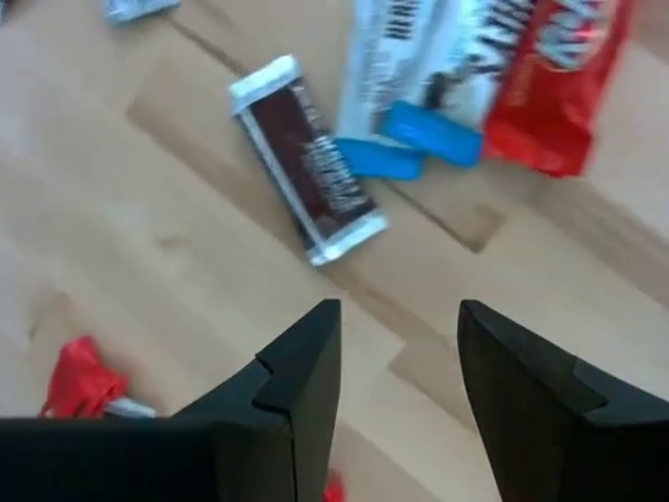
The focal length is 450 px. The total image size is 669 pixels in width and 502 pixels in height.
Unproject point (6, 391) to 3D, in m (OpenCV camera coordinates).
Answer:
(-0.169, 0.073, 0.245)

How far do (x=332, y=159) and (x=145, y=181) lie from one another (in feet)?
0.293

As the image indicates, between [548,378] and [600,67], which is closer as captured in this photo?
[548,378]

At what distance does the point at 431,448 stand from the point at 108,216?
17.3 centimetres

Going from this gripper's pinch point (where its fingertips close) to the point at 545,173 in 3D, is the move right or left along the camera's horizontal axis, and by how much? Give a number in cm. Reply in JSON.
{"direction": "right", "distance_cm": 5.1}

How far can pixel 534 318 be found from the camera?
160mm

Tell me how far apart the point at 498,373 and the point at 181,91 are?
17.0 centimetres

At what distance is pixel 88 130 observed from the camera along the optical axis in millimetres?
209

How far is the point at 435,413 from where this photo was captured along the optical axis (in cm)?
17.6

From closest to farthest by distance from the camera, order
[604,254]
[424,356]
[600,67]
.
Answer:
1. [600,67]
2. [604,254]
3. [424,356]

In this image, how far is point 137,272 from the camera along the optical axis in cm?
21.1

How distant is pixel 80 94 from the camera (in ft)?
0.683

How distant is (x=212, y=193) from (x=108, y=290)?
72mm

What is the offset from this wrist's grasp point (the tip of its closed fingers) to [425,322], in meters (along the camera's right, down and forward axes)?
(0.017, 0.010, 0.065)

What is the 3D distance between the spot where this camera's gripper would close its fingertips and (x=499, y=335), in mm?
28

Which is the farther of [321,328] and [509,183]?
[509,183]

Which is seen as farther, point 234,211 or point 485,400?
point 234,211

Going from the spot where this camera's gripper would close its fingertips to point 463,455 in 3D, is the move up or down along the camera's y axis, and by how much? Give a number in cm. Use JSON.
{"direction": "down", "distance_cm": 6.3}

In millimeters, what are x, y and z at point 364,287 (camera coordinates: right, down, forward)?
(12, 15, 179)

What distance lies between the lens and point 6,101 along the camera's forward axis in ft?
0.726

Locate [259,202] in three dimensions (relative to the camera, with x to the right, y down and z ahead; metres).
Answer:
(-0.030, -0.020, 0.188)

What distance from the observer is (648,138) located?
5.59 inches

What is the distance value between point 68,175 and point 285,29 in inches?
4.77

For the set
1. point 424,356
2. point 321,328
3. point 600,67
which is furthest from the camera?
point 424,356

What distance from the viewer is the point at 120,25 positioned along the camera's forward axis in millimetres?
197

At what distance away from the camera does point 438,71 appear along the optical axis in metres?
0.145
